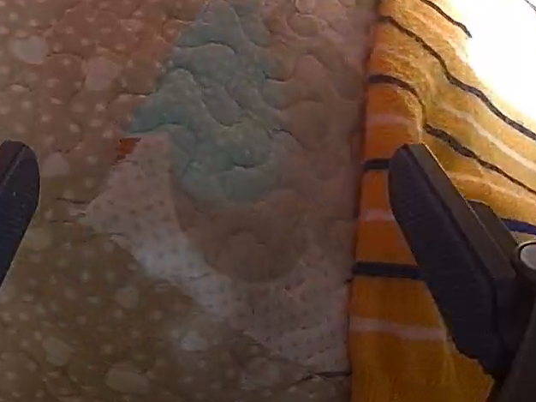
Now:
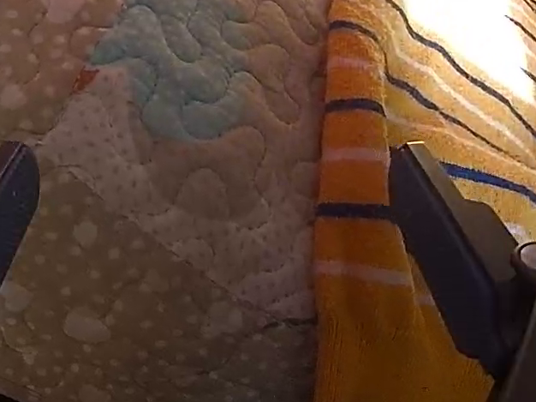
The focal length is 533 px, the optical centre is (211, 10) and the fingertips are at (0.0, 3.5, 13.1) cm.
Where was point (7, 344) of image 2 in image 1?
[50, 394]
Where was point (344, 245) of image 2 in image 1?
[380, 303]
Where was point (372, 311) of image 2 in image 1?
[406, 365]
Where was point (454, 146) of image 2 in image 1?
[490, 195]
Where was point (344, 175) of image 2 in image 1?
[381, 235]
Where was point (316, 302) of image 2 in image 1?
[350, 355]
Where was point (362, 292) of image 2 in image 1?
[396, 347]
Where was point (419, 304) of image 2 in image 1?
[449, 353]
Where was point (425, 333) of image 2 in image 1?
[454, 380]
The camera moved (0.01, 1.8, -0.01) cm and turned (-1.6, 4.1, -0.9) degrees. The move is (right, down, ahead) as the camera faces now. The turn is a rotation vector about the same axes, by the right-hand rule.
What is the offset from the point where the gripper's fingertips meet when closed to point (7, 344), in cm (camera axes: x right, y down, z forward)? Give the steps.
Match in image 1: (50, 394)
Lens distortion: too large to triangulate
Depth ~ 15.3 cm
Right of the camera ~ -7.3 cm
Down from the camera ~ 11.9 cm
Offset = (right, down, depth) - fingertips = (-7.3, 11.9, 15.3) - (0.0, 3.5, 13.1) = (-7.3, 8.4, 2.2) cm
Would closing now pinch that exact spot? no
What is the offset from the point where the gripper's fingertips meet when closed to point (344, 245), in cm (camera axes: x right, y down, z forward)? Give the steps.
Match in image 1: (380, 303)
Lens distortion: too large to triangulate
Depth ~ 16.6 cm
Right of the camera ~ 4.6 cm
Down from the camera ~ 8.1 cm
Offset = (right, down, depth) - fingertips = (4.6, 8.1, 16.6) - (0.0, 3.5, 13.1) = (4.6, 4.6, 3.5) cm
Would closing now pinch that exact spot? no
